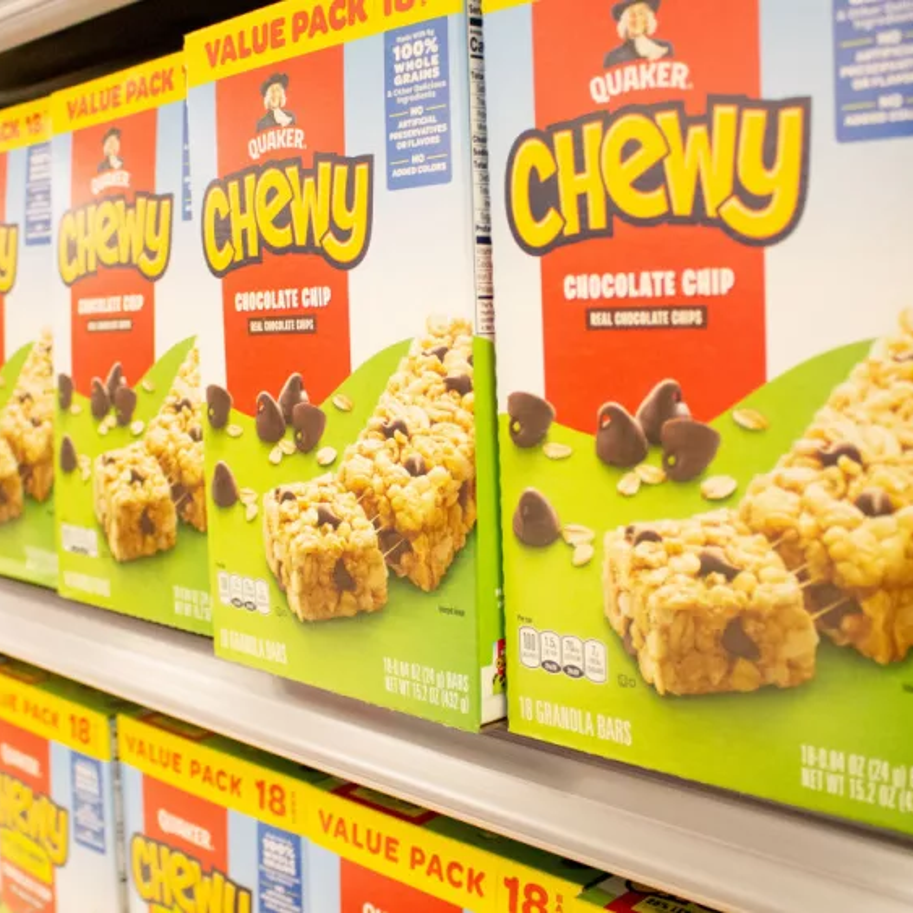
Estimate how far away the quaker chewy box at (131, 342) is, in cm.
69.2
